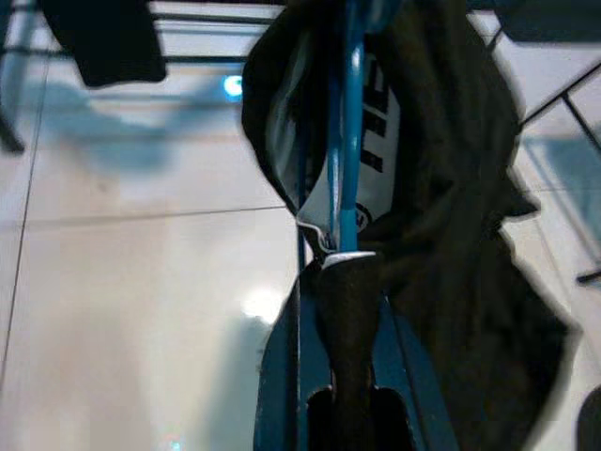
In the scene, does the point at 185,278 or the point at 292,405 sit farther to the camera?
the point at 185,278

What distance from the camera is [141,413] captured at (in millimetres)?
641

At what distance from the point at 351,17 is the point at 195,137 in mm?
844

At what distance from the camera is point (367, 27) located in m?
0.094

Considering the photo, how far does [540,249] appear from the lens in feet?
3.031

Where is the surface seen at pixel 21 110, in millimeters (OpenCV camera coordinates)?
(-618, -236, 833)

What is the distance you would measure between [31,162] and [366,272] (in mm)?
923

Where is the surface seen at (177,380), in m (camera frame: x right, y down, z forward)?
(-0.222, 0.291, 0.673)

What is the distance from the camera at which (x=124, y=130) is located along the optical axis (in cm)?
85.8

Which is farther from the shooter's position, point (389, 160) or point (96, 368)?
point (96, 368)

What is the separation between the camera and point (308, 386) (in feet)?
0.221

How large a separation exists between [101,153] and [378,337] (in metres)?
0.891

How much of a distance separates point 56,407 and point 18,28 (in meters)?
0.848

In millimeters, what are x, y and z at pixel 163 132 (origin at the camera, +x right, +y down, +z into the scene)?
(-317, -198, 875)

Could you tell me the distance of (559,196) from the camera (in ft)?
3.345

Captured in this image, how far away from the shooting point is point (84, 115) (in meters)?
0.855

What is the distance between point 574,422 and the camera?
0.773 metres

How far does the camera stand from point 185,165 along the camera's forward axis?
851 millimetres

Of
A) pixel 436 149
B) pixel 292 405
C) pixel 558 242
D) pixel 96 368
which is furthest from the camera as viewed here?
pixel 558 242

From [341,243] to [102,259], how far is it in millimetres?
759

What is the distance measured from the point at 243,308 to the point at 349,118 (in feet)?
2.279

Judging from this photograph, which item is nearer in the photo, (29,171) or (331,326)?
(331,326)

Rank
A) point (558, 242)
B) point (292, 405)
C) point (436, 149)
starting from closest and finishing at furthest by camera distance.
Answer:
1. point (292, 405)
2. point (436, 149)
3. point (558, 242)
